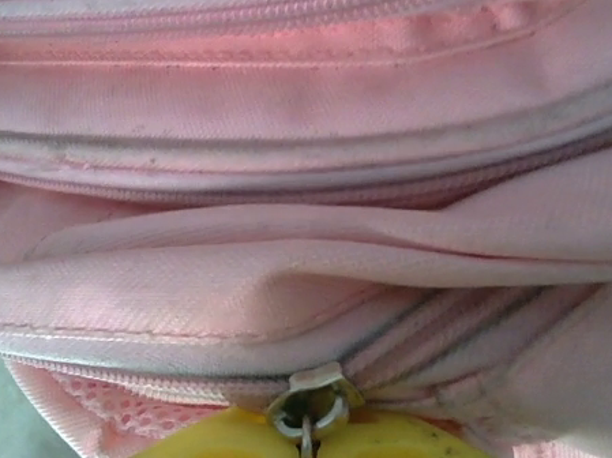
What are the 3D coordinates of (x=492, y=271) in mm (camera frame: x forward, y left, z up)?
(81, -28, -7)

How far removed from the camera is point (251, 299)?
82 mm

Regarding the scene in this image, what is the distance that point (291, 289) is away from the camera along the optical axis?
0.274ft

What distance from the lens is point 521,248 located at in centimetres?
8.1

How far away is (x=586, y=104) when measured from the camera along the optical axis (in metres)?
0.085

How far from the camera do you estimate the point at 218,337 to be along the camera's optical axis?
0.084m

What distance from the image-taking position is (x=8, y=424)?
38.3cm

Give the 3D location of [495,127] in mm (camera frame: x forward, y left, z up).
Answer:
(88, -31, 17)

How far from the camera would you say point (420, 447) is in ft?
0.231

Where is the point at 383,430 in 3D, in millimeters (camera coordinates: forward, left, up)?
(75, -11, -28)

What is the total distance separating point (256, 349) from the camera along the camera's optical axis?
85mm

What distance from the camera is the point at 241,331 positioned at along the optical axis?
84mm
